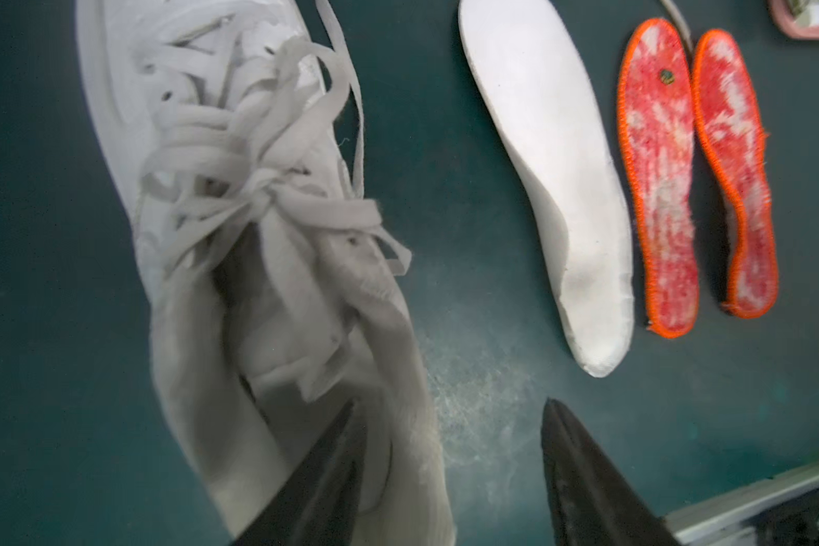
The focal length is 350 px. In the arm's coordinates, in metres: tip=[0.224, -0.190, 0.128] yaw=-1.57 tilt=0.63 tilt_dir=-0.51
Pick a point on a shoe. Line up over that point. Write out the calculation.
Shoe: pixel (222, 15)
Going straight down, the gripper lands at: (389, 333)
Offset right in the picture ≈ -0.076 m
Offset up in the picture ≈ 0.135 m
Picture right, in the arm's axes = (cos(yaw), sin(yaw)) = (cos(-1.57), sin(-1.57)) = (0.001, -1.000)
Picture up, in the arm's axes = (-sin(yaw), cos(yaw)) = (1.000, 0.001)
Move = offset right · picture right + offset up · picture up = -0.076 · (0.001, -1.000) + 0.135 · (1.000, 0.001) = (0.135, 0.076) m
Goal = tip + move = (0.224, -0.190) + (0.135, 0.076) = (0.359, -0.114) m
Length of the move = √(0.135² + 0.076²) = 0.155 m
Already lined up (within 0.02 m)? 0.155 ≥ 0.02, so no
